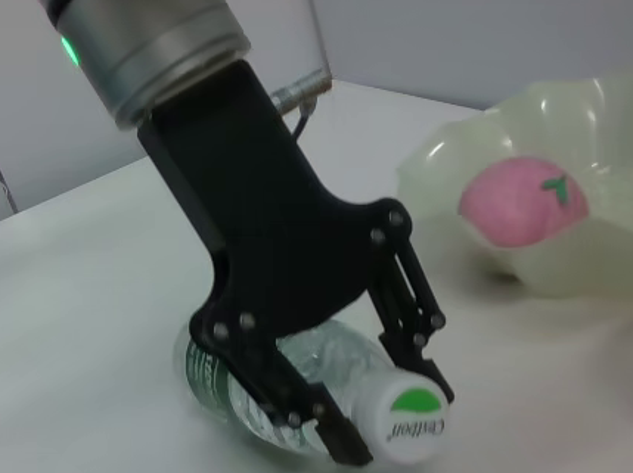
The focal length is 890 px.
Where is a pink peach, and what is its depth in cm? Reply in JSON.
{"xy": [517, 199], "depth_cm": 47.6}
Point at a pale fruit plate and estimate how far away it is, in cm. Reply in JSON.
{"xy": [592, 111], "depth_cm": 56.8}
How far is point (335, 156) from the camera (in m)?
0.753
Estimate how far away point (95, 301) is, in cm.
65.4
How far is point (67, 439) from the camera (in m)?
0.509
